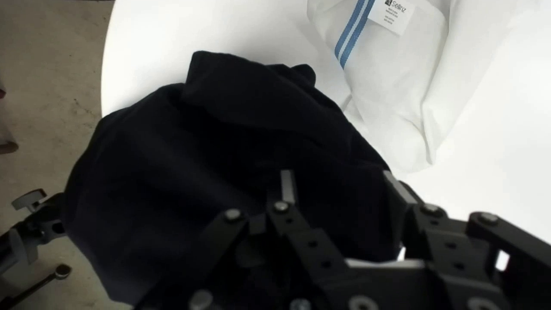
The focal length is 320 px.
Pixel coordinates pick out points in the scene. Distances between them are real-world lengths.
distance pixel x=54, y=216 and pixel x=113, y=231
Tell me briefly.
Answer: About 6.1 in apart.
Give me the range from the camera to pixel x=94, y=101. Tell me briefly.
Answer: Close to 50.9 in.
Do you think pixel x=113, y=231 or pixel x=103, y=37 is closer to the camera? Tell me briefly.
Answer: Should be pixel x=113, y=231.
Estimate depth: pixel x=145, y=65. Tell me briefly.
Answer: Somewhere near 19.3 in.
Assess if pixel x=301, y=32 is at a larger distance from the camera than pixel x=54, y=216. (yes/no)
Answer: Yes
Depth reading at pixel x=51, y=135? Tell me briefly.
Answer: Close to 53.6 in.
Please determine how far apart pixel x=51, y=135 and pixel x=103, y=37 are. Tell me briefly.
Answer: About 19.9 in.
